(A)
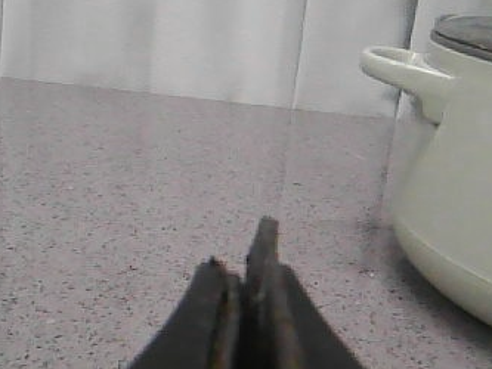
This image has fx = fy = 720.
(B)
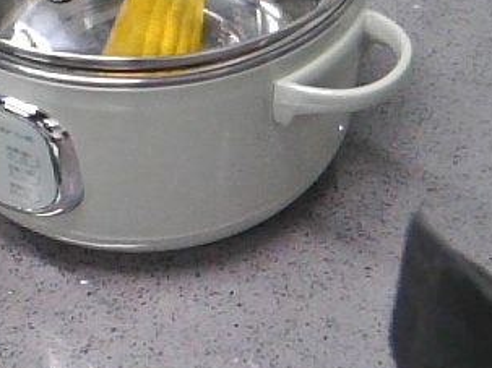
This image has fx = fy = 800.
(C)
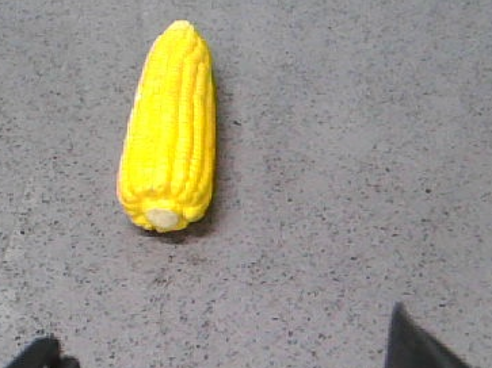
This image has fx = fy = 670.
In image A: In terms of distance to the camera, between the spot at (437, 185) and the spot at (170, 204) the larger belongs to the spot at (170, 204).
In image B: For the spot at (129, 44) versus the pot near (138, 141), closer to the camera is the pot near (138, 141).
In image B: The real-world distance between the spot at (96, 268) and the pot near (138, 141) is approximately 0.106 m.
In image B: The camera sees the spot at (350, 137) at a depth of 0.503 m.
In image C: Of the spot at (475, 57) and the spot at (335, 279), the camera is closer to the spot at (335, 279).
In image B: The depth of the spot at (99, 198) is 0.371 m.
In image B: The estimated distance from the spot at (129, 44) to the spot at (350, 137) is 0.162 m.
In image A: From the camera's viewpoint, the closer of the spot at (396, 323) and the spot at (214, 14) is the spot at (396, 323).
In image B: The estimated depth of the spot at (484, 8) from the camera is 0.599 m.
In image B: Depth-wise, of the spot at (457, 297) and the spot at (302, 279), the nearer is the spot at (457, 297).
